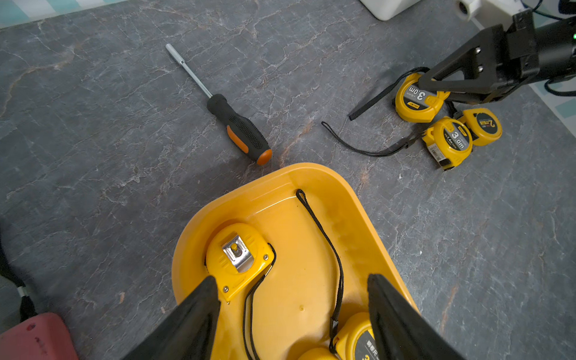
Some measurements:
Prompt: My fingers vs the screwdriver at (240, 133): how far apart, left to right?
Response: Left by 0.057 m

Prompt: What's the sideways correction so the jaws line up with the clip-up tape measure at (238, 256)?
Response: Left by 0.050 m

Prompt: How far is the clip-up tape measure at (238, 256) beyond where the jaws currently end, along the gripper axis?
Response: 0.075 m

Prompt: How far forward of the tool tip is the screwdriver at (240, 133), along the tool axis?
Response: 0.157 m

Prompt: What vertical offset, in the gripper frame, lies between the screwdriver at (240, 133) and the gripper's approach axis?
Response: Up by 0.025 m

